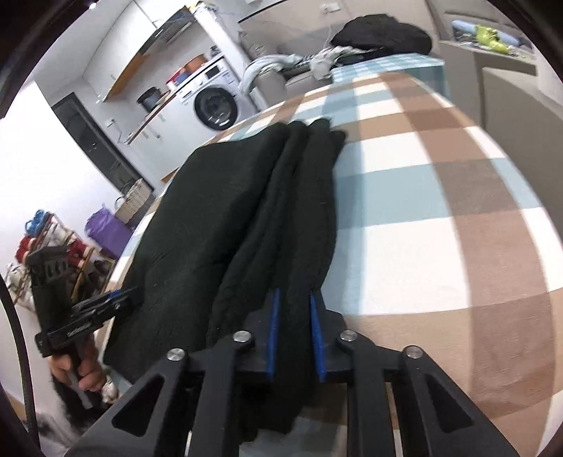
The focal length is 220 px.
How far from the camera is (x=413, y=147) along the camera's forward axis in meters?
0.191

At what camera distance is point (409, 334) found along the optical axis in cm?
10.0

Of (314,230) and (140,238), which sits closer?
(314,230)

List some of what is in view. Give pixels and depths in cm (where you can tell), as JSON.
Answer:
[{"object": "purple bag", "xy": [105, 228], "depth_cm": 127.6}, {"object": "garment", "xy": [219, 217]}]

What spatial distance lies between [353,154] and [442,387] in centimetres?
23.3

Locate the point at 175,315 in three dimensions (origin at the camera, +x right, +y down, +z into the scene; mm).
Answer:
(-91, 58, 148)

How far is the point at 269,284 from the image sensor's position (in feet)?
0.488

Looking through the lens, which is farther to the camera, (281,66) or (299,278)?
(281,66)

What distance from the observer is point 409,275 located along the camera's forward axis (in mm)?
122

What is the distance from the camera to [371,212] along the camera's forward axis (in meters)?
0.166

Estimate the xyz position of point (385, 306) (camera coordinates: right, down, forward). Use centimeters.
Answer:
(5.7, 3.9, 11.8)

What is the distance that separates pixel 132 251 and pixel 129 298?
0.287 meters

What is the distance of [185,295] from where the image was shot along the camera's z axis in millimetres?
154

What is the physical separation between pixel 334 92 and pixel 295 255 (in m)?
0.485

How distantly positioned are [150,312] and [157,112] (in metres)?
2.857

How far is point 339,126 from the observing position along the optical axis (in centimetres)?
29.2

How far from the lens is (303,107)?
449 mm
